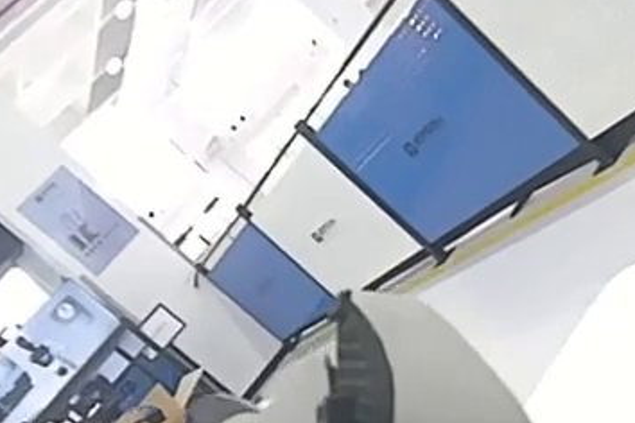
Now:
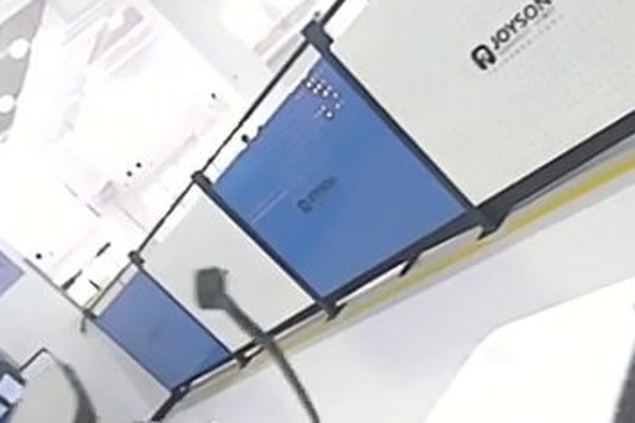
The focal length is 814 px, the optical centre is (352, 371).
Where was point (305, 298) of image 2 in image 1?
[413, 244]
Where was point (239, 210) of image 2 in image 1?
[344, 157]
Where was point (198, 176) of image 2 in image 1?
[301, 126]
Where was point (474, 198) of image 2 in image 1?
[589, 130]
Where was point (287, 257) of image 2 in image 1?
[393, 202]
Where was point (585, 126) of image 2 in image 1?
out of view
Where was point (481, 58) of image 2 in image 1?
out of view
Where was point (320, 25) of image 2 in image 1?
out of view
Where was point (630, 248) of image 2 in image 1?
out of view
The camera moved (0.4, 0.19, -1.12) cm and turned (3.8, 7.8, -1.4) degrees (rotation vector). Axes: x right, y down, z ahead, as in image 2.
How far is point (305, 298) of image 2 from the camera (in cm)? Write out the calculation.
Same point in image 1: (413, 244)
Lens distortion: small
With the camera's turn undone = (413, 244) rotated by (-3.8, -7.8, 1.4) degrees = (304, 299)
Shift in x = 304 − 305 = -1 px, too small to triangulate
Depth by eye ≈ 426.1 cm
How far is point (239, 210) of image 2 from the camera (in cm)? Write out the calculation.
Same point in image 1: (344, 157)
Lens distortion: small
With the camera's turn undone = (344, 157) rotated by (-3.8, -7.8, 1.4) degrees = (238, 211)
Shift in x = 238 − 239 = -1 px, too small to triangulate
Depth by eye ≈ 404.5 cm
